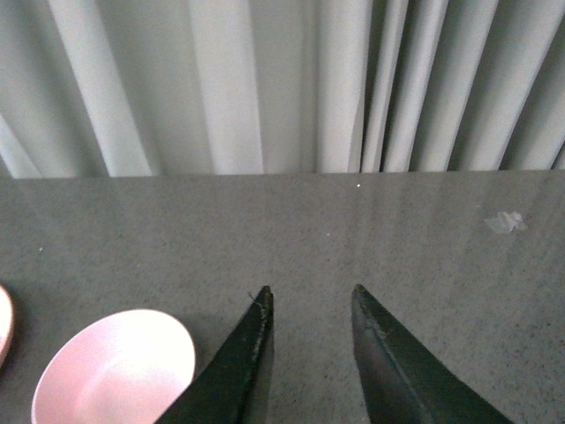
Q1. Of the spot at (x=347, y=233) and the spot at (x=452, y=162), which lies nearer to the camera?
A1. the spot at (x=347, y=233)

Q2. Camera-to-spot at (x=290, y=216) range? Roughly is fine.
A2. 52 centimeters

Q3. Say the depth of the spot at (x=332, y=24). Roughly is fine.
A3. 48 centimeters

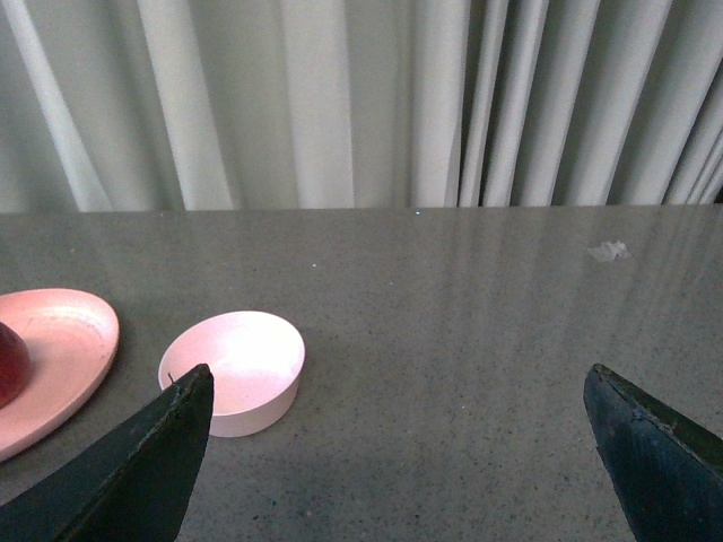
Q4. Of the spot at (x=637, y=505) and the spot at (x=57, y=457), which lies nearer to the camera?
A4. the spot at (x=637, y=505)

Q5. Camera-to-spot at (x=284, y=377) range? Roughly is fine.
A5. 42 centimeters

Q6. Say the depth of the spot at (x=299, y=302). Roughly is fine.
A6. 52 centimeters

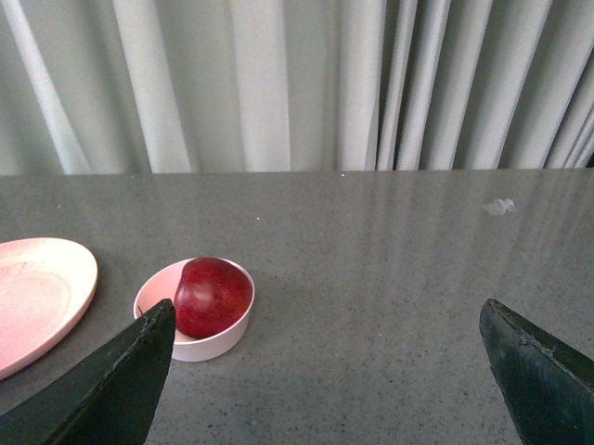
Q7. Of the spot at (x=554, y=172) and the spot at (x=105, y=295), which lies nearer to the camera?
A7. the spot at (x=105, y=295)

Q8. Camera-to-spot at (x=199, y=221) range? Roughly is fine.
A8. 59 centimeters

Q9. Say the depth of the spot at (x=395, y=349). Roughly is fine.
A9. 38 centimeters

